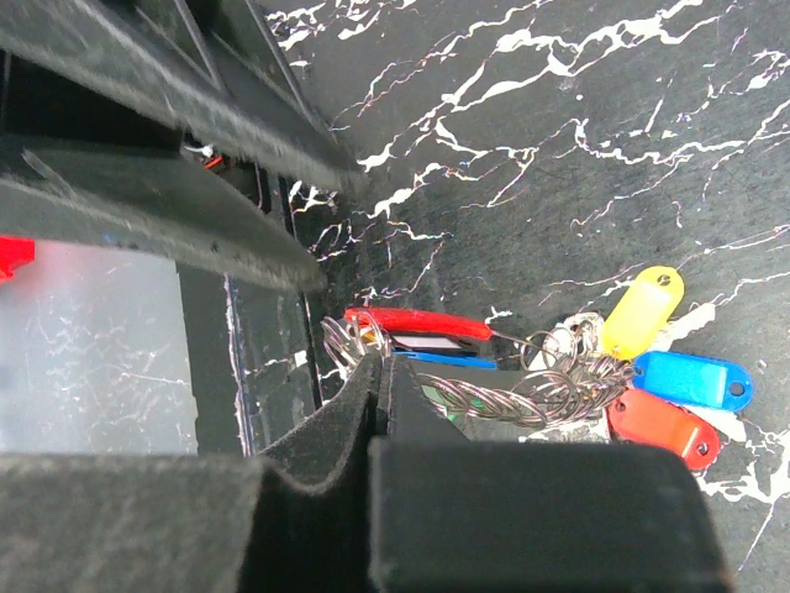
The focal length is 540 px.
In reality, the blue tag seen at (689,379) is 0.020 m wide.
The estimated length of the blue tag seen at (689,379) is 0.047 m.
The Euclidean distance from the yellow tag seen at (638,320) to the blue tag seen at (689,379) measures 0.035 m.
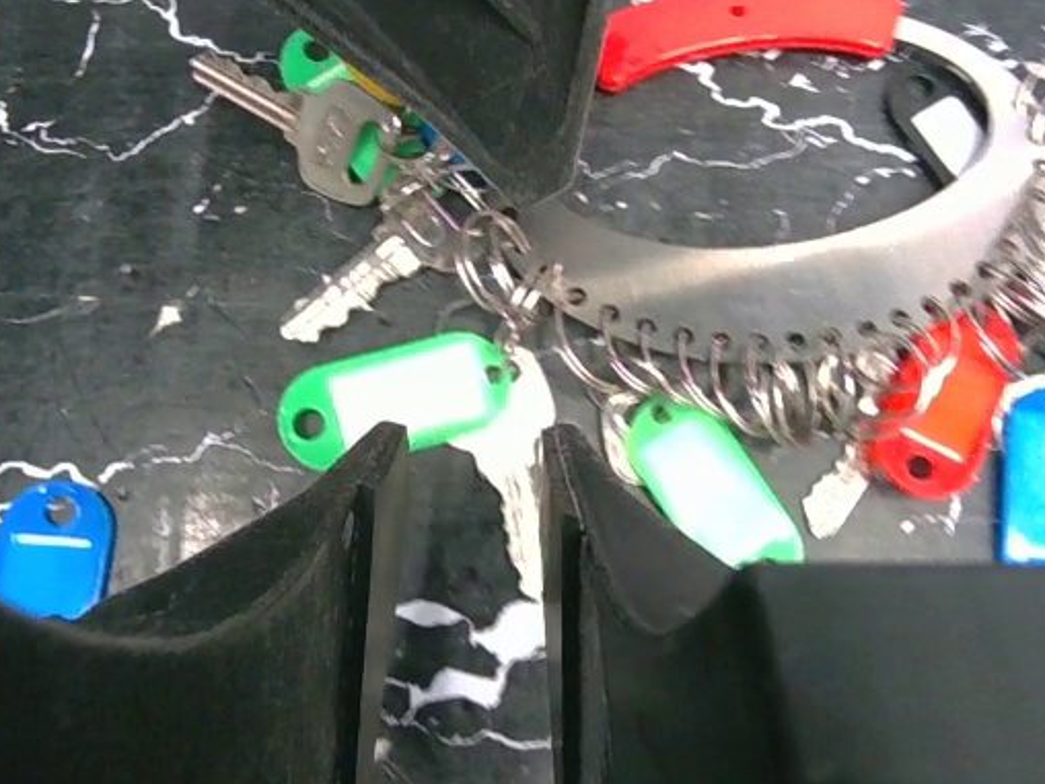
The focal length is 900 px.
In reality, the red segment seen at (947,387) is 0.022 m wide.
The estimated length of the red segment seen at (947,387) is 0.041 m.
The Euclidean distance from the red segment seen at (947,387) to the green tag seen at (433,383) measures 0.110 m.
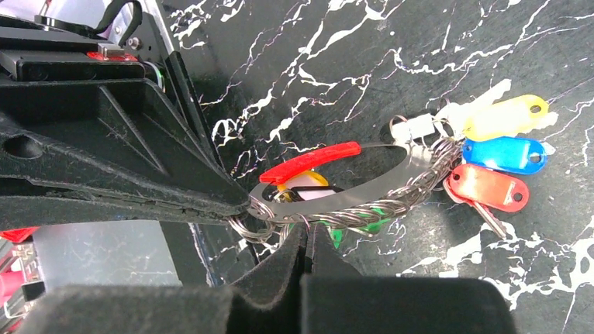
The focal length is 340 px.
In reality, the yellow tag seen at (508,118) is 0.023 m wide.
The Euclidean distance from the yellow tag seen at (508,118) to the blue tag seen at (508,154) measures 0.024 m.
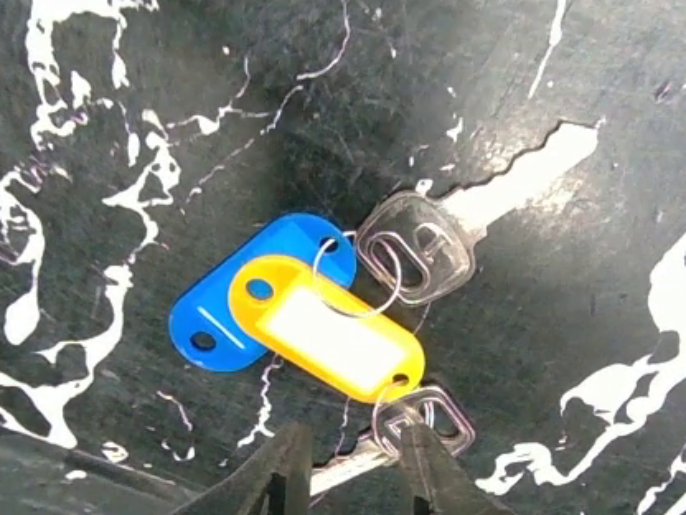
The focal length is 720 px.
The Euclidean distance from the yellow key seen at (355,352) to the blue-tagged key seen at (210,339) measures 0.034 m.
